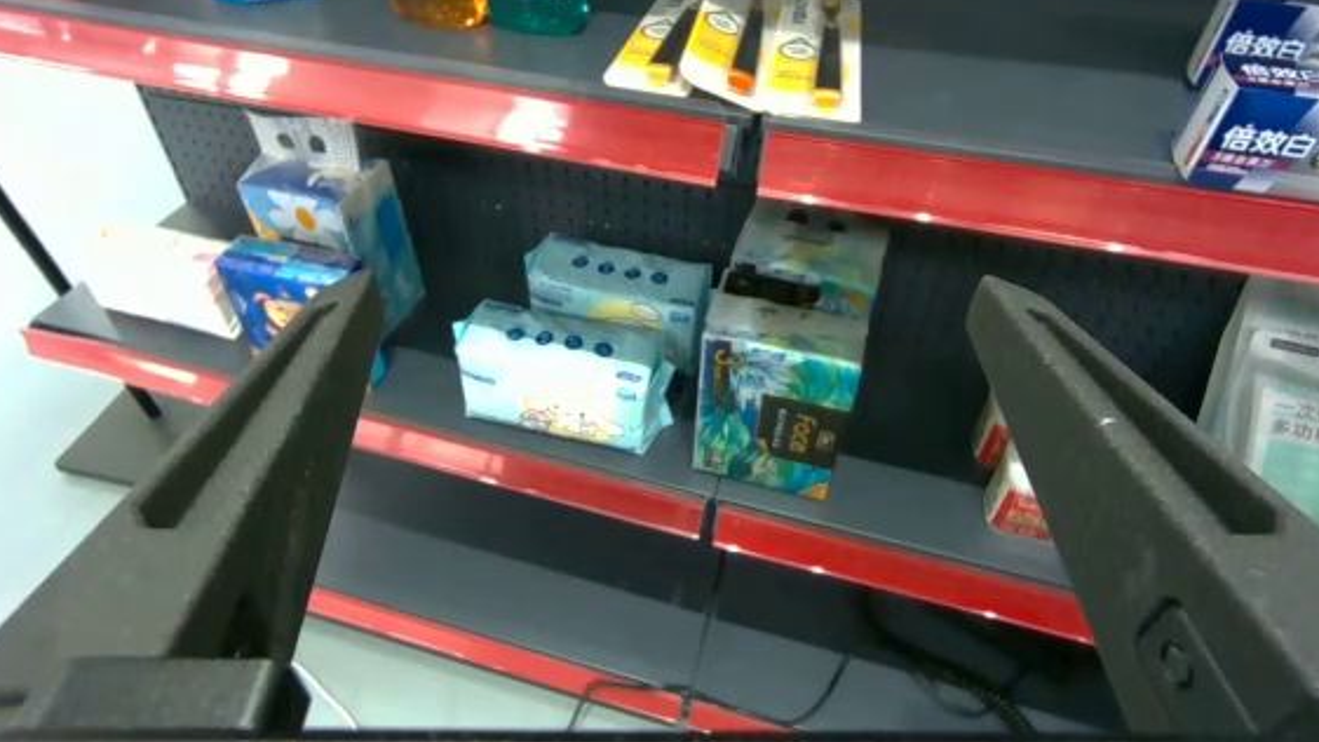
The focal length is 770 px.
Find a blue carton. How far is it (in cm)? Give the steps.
Location: (329, 207)
Opposite edges: (264, 155), (418, 270)
Size in pixels = √((418 − 264)² + (270 − 155)²) = 192 px
Real size ≈ 20.3 cm
Distance from the camera = focal length × real size / size in pixels = 770 × 20.3 / 192 = 81.4 cm
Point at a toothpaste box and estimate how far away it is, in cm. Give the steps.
Location: (1277, 132)
Opposite edges: (1271, 193), (1287, 67)
Size in pixels = √((1287 − 1271)² + (193 − 67)²) = 127 px
Real size ≈ 6.3 cm
Distance from the camera = focal length × real size / size in pixels = 770 × 6.3 / 127 = 38.2 cm
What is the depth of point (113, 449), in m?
1.354
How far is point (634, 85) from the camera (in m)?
0.495
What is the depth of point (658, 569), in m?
1.077
